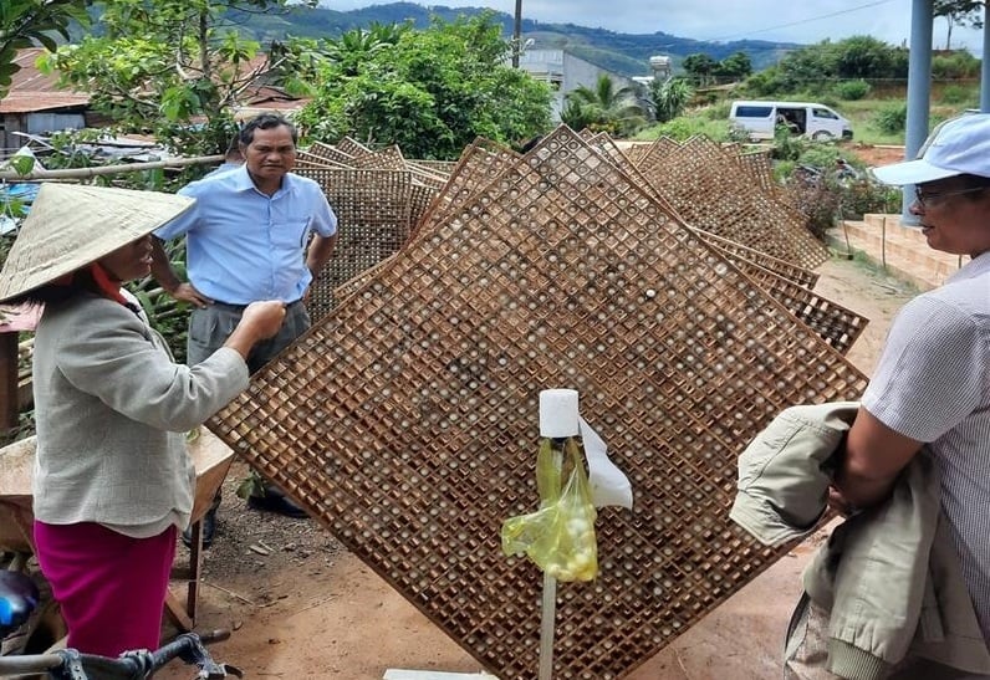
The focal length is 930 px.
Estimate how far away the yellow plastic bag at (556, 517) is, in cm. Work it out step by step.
Opposite edges: (549, 439), (550, 577)
Real size ≈ 33.1 cm
Size in pixels = √((550 − 549)² + (577 − 439)²) = 138 px
Depth = focal length × real size ÷ size in pixels = 930 × 33.1 ÷ 138 = 223.1 cm
